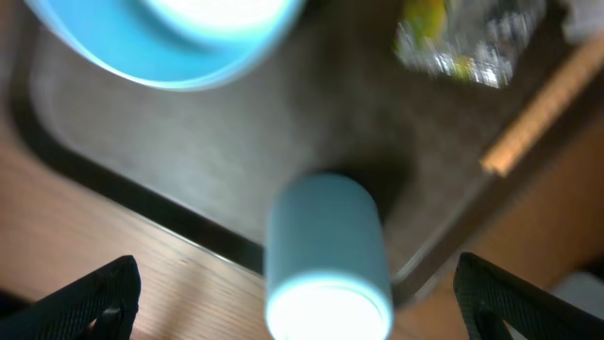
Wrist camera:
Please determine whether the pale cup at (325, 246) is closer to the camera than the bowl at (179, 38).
yes
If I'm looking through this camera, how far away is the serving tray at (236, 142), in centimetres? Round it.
approx. 19 centimetres
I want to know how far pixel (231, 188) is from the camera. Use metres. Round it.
approx. 0.21 metres
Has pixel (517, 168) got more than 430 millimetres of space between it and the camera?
no
